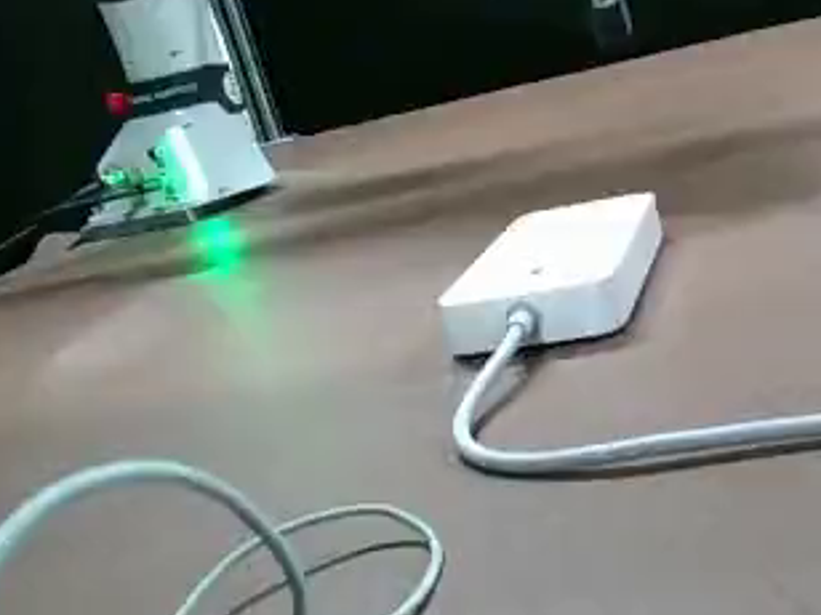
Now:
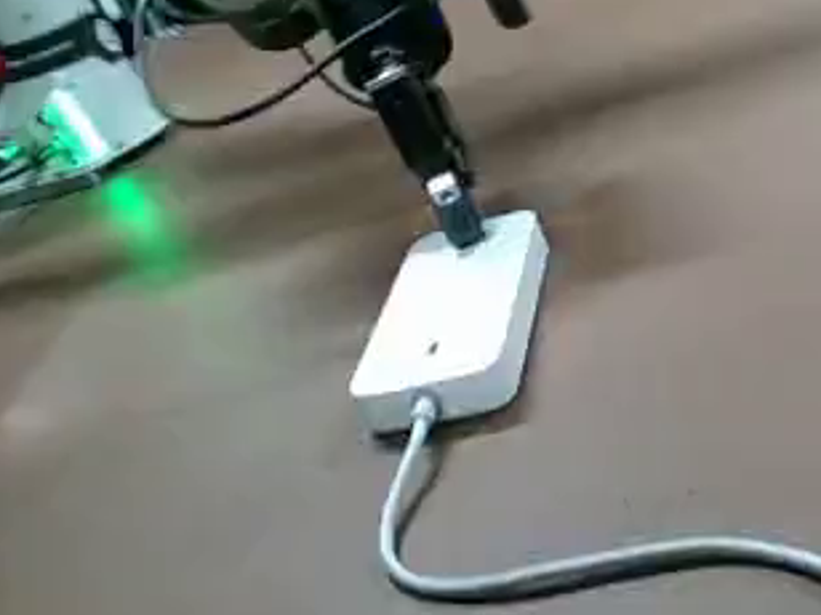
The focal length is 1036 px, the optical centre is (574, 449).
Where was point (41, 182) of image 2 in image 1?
[138, 216]
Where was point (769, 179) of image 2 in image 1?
out of view
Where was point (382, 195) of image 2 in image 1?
[484, 213]
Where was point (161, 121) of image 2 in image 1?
[265, 177]
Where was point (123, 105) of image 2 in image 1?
[232, 153]
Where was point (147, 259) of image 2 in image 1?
[233, 259]
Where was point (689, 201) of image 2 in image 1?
[820, 200]
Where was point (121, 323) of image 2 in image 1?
[194, 299]
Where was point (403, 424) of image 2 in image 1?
[493, 345]
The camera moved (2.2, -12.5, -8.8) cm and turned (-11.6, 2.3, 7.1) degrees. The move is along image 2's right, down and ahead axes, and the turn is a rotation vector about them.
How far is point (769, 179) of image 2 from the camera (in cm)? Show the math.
Same point in image 1: out of view, so can't triangulate
Depth ≈ 65.2 cm
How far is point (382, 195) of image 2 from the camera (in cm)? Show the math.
Same point in image 1: (484, 213)
Lens distortion: small
With the camera's turn undone = (484, 213) rotated by (11.6, -2.3, -7.1) degrees = (390, -6)
Parallax in y = -6 - 195 = -201 px
Pixels from centre = -6 - 449 = -455 px
Depth = (focal length · move down - pixels from centre · move ahead) / parallax = (1036 · (-12.5) - (-455) · (-8.8)) / (-201) = (-12950 - 4004) / (-201) = -16954 / (-201) = 84.3 cm
